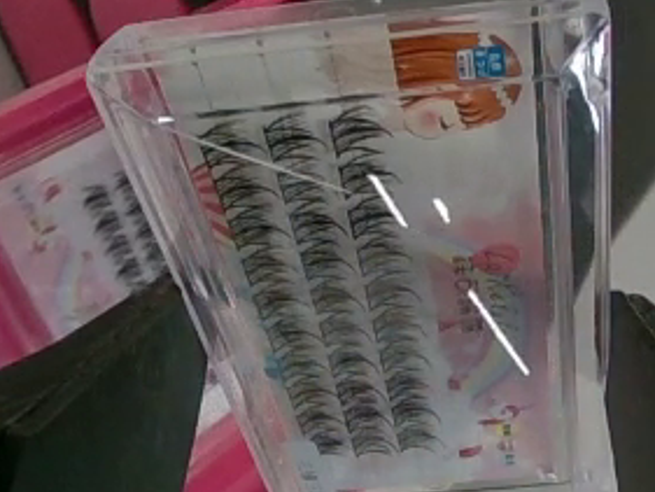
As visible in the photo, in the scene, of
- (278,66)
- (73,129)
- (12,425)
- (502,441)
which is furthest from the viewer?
(73,129)

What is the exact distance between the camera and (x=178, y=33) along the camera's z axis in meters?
0.12

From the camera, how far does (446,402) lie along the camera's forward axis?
149 mm

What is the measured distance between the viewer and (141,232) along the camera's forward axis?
0.27 meters

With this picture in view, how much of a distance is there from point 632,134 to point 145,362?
0.31m

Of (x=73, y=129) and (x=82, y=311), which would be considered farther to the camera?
(x=82, y=311)

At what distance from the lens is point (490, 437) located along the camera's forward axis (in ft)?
0.50

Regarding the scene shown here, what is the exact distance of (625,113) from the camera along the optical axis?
371mm

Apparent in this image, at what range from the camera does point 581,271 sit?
131mm

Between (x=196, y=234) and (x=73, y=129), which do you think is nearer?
(x=196, y=234)

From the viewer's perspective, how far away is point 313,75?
0.11 meters

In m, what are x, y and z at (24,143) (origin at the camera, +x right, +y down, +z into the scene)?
(-0.071, -0.025, 0.226)

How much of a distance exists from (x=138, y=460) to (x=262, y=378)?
34mm

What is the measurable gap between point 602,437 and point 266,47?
88mm

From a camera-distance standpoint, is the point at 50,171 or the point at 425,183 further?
the point at 50,171

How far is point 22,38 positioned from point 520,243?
0.882 feet

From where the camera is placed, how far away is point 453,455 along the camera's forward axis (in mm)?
157

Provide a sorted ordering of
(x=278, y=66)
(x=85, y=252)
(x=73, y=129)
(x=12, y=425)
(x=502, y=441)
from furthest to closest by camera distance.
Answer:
1. (x=85, y=252)
2. (x=73, y=129)
3. (x=502, y=441)
4. (x=278, y=66)
5. (x=12, y=425)

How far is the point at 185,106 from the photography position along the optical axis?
0.388 ft

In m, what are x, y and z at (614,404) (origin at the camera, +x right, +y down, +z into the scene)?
(0.043, 0.024, 0.134)

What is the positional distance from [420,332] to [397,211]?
0.92 inches

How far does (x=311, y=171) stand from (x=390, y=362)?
38mm

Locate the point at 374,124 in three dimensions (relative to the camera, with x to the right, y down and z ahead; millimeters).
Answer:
(6, -15, 117)
